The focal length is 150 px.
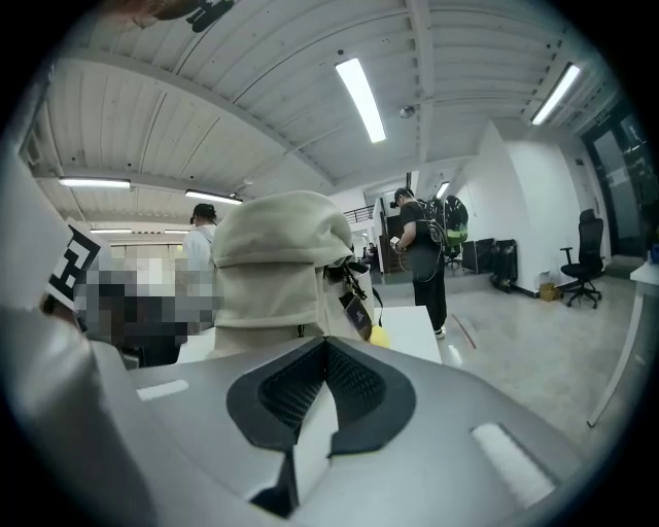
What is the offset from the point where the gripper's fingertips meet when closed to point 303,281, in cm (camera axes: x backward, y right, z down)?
(-12.3, -3.0, -2.2)

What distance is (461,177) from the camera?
2926mm

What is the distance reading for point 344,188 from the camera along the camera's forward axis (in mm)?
3389

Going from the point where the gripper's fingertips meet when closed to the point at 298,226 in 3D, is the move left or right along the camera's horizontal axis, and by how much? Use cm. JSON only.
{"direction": "left", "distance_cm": 3.8}

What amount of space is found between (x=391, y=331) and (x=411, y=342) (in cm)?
7.6

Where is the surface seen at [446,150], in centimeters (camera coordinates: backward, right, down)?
(-224.6, 238.6, -221.3)

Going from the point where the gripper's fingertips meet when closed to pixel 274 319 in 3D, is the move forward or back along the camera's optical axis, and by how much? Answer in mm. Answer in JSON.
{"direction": "forward", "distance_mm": 121}

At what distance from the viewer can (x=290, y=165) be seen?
2542mm

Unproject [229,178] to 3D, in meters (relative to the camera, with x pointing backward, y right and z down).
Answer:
(-2.492, -1.907, -1.598)

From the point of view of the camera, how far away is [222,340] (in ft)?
0.876

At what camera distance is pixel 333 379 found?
9.2 centimetres

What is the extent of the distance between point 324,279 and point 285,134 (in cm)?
249.4

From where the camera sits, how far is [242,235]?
256mm

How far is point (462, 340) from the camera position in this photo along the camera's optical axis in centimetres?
120.8

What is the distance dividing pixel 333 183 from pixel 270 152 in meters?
1.637

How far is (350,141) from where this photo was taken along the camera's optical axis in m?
2.189

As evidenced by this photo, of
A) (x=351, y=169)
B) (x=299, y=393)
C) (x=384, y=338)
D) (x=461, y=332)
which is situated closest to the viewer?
(x=299, y=393)

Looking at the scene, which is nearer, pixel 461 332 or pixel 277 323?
pixel 277 323

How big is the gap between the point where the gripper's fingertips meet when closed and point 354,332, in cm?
22.1

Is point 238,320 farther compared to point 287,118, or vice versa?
point 287,118

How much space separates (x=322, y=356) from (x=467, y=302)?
3.082 metres

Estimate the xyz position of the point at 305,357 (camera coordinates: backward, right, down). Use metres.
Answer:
(-0.083, -0.013, 0.058)

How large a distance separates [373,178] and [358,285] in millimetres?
3461

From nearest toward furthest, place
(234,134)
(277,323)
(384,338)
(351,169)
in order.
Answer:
(277,323)
(384,338)
(234,134)
(351,169)

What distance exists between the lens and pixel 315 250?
22.9 centimetres

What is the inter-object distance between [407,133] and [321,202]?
2.991 metres

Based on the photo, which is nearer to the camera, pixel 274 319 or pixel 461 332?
pixel 274 319
